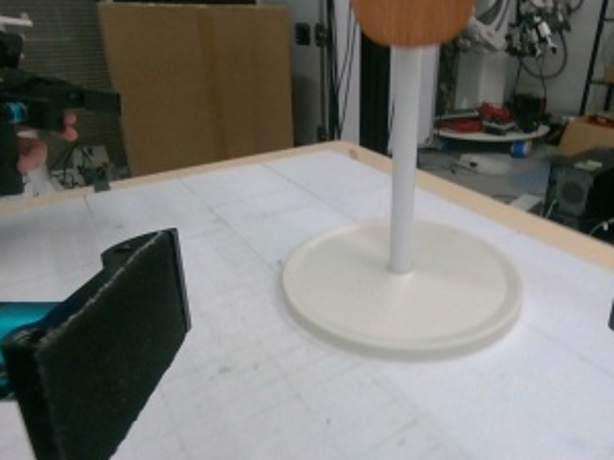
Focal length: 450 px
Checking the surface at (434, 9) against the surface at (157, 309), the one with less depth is the surface at (157, 309).
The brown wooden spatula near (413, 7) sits 0.277 m from the camera.
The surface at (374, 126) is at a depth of 1.528 m.
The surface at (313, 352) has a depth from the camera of 0.311 m.
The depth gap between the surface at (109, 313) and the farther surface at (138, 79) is 1.767 m.
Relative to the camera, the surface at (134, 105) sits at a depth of 1.869 m.
